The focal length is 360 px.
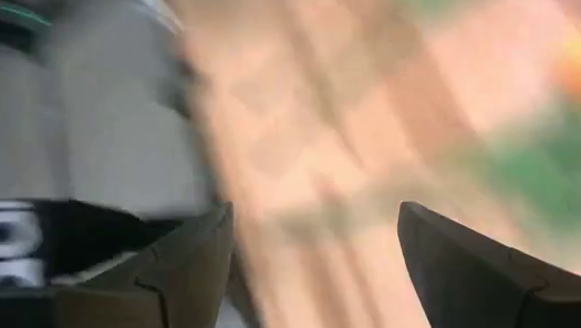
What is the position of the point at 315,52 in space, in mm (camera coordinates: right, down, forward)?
(24, -107, 345)

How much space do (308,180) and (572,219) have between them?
196 millimetres

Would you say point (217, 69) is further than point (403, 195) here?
Yes

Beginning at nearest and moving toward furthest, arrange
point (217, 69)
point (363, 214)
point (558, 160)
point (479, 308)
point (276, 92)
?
1. point (479, 308)
2. point (558, 160)
3. point (363, 214)
4. point (276, 92)
5. point (217, 69)

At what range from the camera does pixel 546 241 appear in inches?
9.79

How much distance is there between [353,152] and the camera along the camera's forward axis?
1.042 feet

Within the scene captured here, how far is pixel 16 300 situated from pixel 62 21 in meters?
0.638

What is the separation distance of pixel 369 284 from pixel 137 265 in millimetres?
263

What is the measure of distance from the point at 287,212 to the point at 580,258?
21.9 cm

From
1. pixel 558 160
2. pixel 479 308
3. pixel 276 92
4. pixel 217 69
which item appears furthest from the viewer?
pixel 217 69

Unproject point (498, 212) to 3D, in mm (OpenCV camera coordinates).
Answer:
(151, 35, 264)

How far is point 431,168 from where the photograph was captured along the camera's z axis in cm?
28.8

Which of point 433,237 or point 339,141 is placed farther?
point 339,141

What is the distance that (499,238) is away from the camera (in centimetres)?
26.2

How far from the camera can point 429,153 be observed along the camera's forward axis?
0.949 ft

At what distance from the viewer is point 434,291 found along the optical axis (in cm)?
8.8

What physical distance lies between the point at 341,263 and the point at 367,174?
3.12 inches

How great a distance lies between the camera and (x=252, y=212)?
35.7cm

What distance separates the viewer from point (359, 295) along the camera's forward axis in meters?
0.302

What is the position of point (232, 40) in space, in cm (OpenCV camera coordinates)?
(-6.4, -13.7, 39.2)

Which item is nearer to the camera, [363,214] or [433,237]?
[433,237]

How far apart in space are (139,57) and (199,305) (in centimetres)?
45.6

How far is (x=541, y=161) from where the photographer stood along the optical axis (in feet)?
0.836
